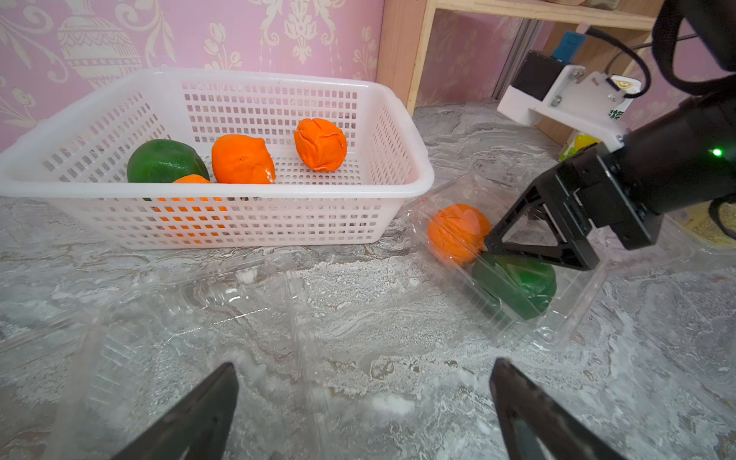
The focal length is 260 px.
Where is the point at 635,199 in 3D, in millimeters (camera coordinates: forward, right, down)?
(167, 175, -16)

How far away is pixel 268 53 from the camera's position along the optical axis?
0.447 m

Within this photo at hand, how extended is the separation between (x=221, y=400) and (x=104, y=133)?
0.303m

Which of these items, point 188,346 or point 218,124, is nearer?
point 188,346

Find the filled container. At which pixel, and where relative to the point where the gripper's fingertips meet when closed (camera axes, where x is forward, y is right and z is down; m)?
(574, 319), offset (0.177, 0.221, 0.042)

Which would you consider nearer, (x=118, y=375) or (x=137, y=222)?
(x=118, y=375)

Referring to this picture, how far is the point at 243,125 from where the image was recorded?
396 mm

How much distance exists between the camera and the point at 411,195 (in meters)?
0.221

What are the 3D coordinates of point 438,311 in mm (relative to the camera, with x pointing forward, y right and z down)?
(264, 75, 81)

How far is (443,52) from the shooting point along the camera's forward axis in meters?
0.615

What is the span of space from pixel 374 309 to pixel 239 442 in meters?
0.139

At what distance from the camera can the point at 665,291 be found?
310 millimetres

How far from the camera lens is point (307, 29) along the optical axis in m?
0.454

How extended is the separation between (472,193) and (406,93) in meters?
0.183

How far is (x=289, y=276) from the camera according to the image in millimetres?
274

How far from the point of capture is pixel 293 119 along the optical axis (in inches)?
16.10

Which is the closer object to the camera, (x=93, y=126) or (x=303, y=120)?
(x=93, y=126)

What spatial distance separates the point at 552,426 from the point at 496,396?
0.092ft
